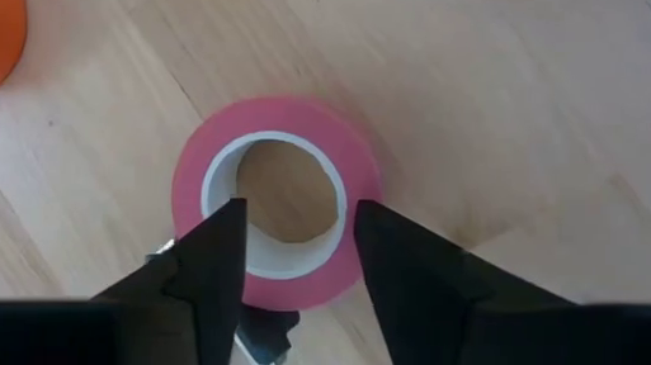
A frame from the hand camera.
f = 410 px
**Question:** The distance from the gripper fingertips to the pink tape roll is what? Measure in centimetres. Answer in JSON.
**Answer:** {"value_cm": 1.5}

